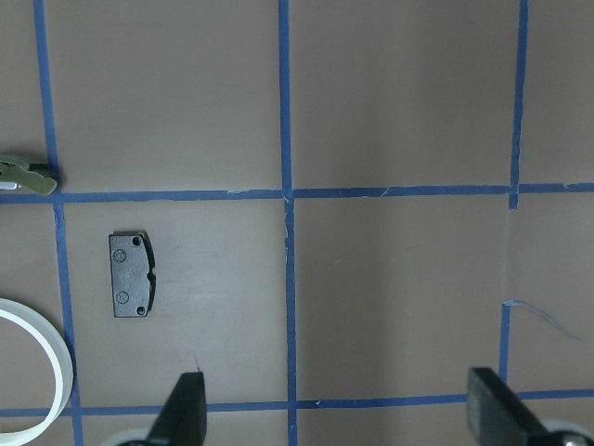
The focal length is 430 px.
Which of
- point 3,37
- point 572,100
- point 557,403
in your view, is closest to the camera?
point 3,37

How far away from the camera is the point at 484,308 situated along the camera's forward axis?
18.90 inches

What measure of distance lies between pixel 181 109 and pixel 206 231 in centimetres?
12.8

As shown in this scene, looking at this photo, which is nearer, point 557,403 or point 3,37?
point 3,37

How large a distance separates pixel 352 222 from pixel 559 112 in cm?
24.6

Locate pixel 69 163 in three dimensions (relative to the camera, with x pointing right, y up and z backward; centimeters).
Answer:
(-23.7, 6.3, -44.2)

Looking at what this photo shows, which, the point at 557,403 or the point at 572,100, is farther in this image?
the point at 557,403

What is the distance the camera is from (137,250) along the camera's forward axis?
0.448 m

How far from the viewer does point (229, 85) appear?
0.437 meters

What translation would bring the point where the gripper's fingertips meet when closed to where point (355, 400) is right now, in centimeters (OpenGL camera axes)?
(5.1, -14.2, -33.0)

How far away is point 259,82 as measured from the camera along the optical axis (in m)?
0.438

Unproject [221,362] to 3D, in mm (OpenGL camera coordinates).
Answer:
(-87, -153, -478)

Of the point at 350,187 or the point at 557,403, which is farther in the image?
the point at 557,403

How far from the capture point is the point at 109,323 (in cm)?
46.7

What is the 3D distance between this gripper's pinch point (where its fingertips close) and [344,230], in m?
0.308

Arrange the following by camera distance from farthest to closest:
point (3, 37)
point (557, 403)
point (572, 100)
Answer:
point (557, 403) → point (572, 100) → point (3, 37)

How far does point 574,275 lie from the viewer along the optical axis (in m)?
0.479

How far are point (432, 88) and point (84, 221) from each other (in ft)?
1.269

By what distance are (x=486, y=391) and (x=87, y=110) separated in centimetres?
44.1

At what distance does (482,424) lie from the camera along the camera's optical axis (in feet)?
0.439

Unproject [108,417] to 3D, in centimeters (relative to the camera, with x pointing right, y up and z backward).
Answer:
(-21.5, -21.7, -48.2)

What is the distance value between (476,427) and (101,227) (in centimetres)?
41.6

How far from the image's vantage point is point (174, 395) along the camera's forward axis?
0.127 metres

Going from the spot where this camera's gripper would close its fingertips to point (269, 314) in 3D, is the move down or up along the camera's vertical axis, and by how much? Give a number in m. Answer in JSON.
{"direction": "down", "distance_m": 0.041}

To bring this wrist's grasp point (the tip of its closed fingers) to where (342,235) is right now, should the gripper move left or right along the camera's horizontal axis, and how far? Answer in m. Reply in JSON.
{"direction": "right", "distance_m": 0.034}

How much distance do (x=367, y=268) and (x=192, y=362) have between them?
0.219 metres

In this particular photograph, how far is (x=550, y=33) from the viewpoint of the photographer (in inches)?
17.37
